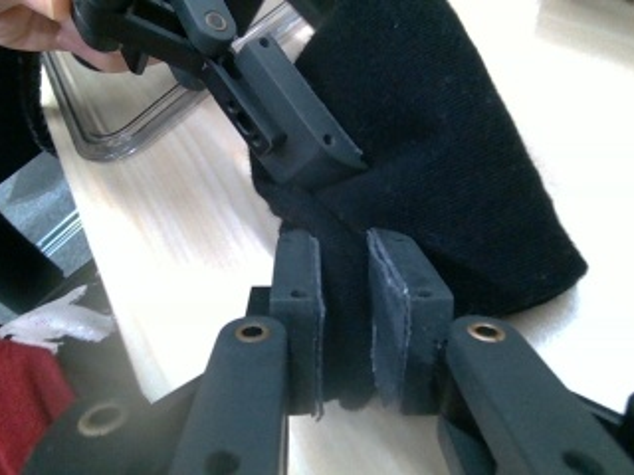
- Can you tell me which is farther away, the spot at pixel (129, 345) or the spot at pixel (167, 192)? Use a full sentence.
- Of the pair the spot at pixel (129, 345) and the spot at pixel (167, 192), the one farther out is the spot at pixel (167, 192).
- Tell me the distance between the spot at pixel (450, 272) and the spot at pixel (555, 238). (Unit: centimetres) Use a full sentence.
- Taking depth into account, the spot at pixel (450, 272) and the spot at pixel (555, 238) are 2.0cm apart.
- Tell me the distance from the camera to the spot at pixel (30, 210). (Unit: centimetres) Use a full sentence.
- The distance from the camera to the spot at pixel (30, 210) is 136.1cm.
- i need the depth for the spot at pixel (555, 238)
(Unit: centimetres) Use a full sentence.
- The spot at pixel (555, 238) is at a depth of 8.3cm.
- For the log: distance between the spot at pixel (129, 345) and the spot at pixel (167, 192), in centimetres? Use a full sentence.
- Measured in 3D, the distance from the spot at pixel (129, 345) to the spot at pixel (167, 192) is 6.4cm.
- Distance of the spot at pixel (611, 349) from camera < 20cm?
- Yes.
